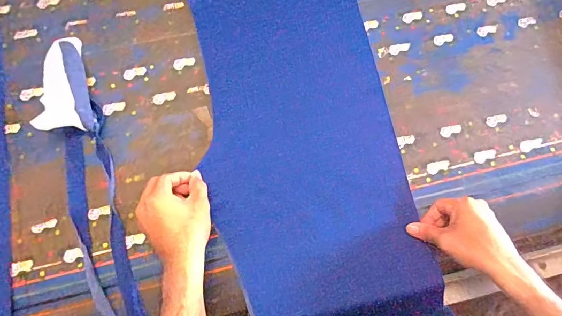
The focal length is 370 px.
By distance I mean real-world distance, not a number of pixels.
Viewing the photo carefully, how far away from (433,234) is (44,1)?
2.322ft

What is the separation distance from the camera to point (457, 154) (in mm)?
553

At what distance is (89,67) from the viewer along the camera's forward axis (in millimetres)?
607

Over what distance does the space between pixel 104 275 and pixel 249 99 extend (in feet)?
1.073

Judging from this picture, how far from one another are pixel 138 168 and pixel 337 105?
0.316 m

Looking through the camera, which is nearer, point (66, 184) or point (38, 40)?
point (66, 184)

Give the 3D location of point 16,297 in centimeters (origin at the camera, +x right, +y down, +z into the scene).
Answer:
(-35.2, 18.7, 53.4)

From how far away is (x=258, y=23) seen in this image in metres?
0.628

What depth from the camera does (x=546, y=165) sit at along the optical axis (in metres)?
0.547

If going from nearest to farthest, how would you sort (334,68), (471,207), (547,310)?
(547,310) → (471,207) → (334,68)

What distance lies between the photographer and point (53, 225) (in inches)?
21.90

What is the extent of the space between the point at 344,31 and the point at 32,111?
1.635ft

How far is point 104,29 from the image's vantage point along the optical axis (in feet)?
2.064

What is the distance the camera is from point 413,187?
0.540 meters

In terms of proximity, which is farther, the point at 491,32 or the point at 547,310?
the point at 491,32

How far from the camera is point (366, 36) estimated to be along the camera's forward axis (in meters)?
0.600

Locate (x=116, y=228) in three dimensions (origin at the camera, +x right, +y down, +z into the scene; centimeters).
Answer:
(-22.9, 10.0, 54.7)

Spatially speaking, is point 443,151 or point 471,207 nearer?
point 471,207

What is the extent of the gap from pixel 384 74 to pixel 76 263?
1.737 ft

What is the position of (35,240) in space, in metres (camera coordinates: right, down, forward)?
(-0.339, 0.116, 0.550)

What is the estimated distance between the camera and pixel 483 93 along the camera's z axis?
0.576 meters

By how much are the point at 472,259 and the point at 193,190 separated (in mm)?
370

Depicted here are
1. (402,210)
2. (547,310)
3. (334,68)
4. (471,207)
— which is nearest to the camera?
(547,310)
